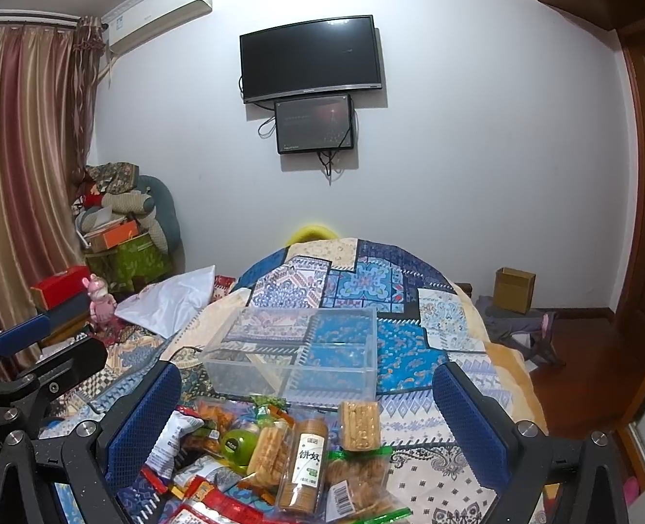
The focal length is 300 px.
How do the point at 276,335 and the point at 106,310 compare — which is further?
the point at 106,310

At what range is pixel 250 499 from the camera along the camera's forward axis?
0.23 m

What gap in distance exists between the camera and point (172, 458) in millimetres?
237

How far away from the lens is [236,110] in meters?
1.50

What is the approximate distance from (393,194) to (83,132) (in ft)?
7.22

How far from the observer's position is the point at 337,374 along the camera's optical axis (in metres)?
0.36

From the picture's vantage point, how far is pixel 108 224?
142.3 centimetres

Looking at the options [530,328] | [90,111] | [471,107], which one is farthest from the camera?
[90,111]

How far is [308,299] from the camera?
0.71m

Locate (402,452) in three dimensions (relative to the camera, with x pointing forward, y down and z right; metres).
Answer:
(0.286, 0.216, 0.096)

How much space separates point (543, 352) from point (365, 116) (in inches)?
58.03

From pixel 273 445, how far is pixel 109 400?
1.238 feet

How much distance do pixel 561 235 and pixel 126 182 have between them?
9.049 ft

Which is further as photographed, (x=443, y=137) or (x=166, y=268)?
(x=166, y=268)

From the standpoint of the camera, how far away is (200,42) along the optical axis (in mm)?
1383

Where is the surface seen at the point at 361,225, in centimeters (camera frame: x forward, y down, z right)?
(160.2, -19.6, 21.1)

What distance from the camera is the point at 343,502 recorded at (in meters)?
0.20

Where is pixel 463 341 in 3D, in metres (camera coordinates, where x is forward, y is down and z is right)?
(0.514, 0.146, 0.270)

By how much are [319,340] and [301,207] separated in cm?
117.9

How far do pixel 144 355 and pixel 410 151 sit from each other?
4.777ft

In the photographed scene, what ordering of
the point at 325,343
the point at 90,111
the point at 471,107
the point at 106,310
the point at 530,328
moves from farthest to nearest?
the point at 90,111, the point at 471,107, the point at 530,328, the point at 106,310, the point at 325,343

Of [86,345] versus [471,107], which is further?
[471,107]

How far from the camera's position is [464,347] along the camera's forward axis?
49.9cm
